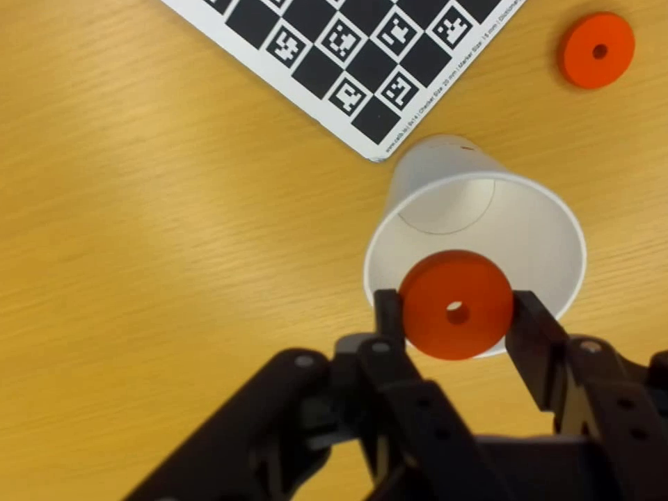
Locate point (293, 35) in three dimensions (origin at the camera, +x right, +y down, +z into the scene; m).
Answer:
(-0.020, -0.108, 0.260)

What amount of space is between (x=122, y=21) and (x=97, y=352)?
0.229 m

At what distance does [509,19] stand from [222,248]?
214 mm

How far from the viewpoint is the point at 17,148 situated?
311 millimetres

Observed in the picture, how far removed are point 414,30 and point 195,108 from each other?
128mm

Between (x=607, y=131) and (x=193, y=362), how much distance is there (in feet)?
1.028

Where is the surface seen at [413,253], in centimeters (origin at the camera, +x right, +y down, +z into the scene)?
(4.6, 0.2, 28.9)

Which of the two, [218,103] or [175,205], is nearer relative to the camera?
[218,103]

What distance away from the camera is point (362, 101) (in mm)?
275

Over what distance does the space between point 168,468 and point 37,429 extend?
16.04 inches

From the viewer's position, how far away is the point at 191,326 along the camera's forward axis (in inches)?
14.33

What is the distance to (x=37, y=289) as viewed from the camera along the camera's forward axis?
1.171 ft

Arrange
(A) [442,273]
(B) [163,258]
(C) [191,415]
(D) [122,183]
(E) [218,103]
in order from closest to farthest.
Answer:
1. (A) [442,273]
2. (E) [218,103]
3. (D) [122,183]
4. (B) [163,258]
5. (C) [191,415]

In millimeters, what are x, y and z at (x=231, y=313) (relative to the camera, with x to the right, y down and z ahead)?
(-70, 44, 357)

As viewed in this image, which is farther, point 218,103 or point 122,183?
point 122,183

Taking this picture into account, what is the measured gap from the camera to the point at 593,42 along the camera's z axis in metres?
0.252

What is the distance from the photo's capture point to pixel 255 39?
0.261m

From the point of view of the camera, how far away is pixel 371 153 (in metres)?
0.290

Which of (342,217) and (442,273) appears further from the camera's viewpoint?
(342,217)

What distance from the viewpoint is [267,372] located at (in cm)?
11.5

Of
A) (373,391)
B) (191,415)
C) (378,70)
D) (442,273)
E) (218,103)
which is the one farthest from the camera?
(191,415)

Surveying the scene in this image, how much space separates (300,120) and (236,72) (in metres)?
0.042

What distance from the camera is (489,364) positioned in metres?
0.365
